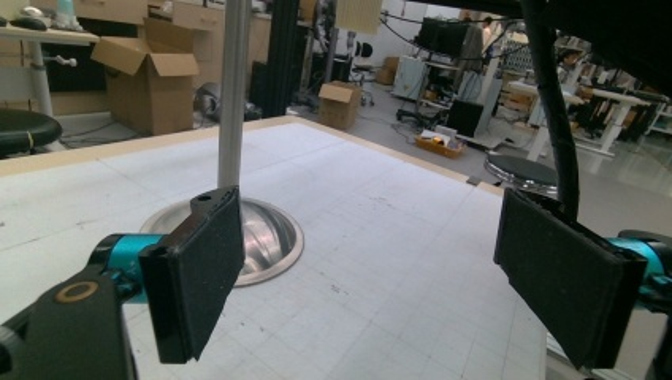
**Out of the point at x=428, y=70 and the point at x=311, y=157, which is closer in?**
The point at x=311, y=157

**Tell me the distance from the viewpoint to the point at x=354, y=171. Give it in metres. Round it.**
0.5 metres

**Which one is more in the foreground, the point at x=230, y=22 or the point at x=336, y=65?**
The point at x=230, y=22

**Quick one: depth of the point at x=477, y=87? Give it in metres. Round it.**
3.6 metres

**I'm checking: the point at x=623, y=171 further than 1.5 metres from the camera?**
Yes

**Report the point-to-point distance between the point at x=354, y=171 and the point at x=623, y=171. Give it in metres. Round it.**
4.3 metres

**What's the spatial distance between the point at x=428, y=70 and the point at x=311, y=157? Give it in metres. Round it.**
4.4 metres

